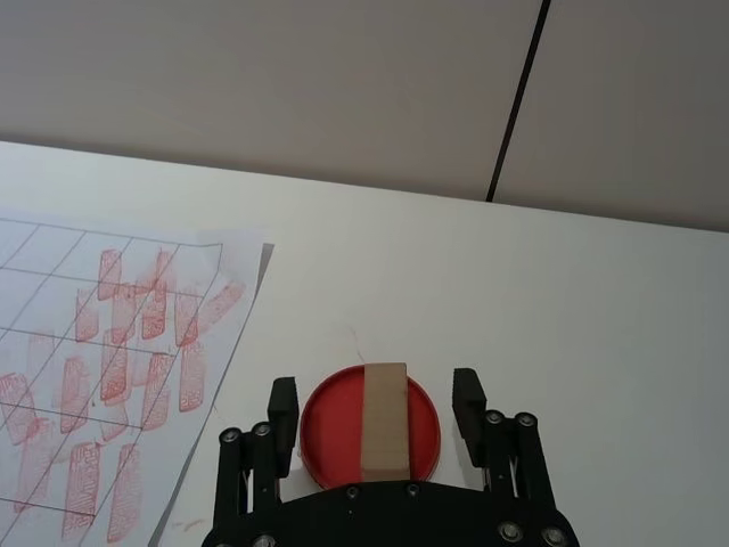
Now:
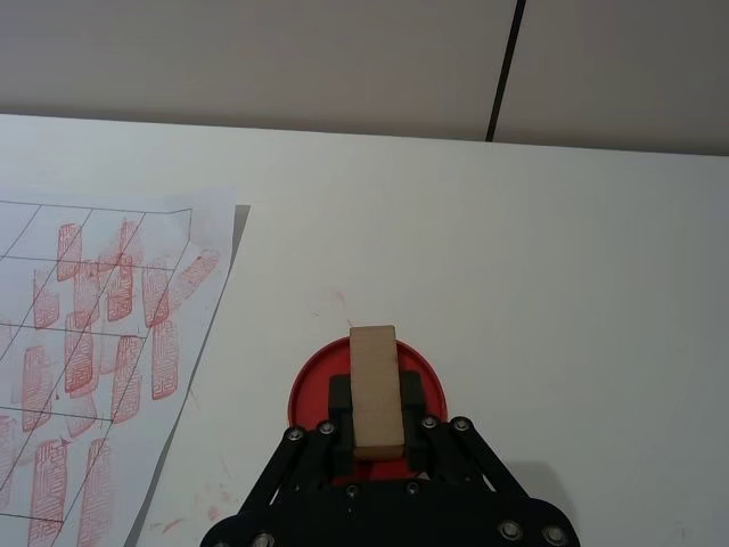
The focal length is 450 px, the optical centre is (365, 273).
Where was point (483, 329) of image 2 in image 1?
hidden
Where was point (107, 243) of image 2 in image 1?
[144, 269]
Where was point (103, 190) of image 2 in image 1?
[142, 222]
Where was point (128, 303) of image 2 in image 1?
[161, 324]
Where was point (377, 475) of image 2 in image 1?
hidden
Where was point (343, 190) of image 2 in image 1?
[356, 237]
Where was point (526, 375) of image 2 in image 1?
hidden
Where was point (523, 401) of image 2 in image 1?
hidden
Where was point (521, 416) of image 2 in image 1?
hidden
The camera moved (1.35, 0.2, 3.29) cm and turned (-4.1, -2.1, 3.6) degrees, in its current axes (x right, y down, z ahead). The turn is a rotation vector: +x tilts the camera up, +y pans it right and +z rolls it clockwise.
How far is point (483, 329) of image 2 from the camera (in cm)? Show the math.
In image 1: hidden, so can't triangulate
Depth by eye ≈ 20.3 cm
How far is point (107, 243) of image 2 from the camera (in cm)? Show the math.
In image 1: (144, 269)
Lens distortion: small
With the camera's turn undone = (144, 269) rotated by (4.1, 2.1, -3.6) degrees = (163, 250)
Shift in x = 163 - 107 = 56 px
Pixels from centre = 163 - 365 = -202 px
Depth = (focal length · move right - pixels from centre · move ahead) / shift = (450 · 1.35 - (-202) · 3.29) / 56 = (607.5 - (-664.58)) / 56 = 1272.08 / 56 = 22.7 cm
